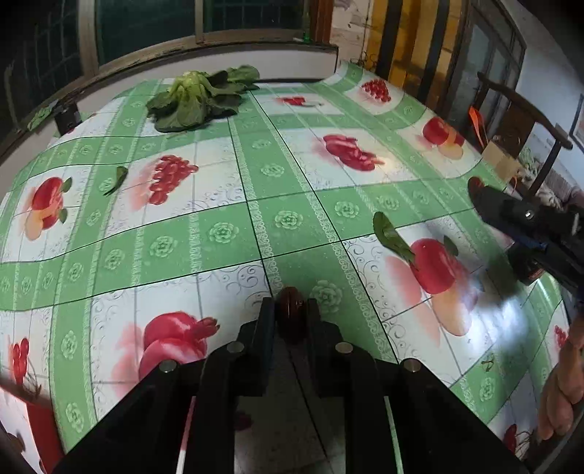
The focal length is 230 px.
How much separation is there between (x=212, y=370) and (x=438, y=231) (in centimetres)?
21.4

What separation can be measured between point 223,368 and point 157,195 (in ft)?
0.60

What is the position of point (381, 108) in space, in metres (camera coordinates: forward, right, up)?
(0.355, 0.181, 0.273)

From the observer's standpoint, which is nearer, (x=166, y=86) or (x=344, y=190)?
(x=344, y=190)

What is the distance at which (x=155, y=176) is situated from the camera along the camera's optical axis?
20.4 centimetres

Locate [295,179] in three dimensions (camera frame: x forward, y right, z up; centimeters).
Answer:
(20.6, 0.5, 6.3)

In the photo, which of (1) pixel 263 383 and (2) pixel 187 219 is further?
(2) pixel 187 219

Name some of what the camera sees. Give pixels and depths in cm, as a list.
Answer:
- leafy greens [199, 97]: 26.1 cm

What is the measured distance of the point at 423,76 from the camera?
839 millimetres

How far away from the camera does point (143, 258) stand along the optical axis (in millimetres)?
145

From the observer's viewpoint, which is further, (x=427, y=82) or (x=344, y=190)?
(x=427, y=82)

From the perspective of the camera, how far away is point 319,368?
0.227 ft

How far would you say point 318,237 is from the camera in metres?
0.17

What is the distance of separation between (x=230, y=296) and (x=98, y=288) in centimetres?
11.2

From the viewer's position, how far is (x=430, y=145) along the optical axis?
288 mm

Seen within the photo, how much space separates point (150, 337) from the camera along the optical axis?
4.44 inches

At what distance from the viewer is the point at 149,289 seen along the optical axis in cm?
13.2

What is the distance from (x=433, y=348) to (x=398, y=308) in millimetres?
40
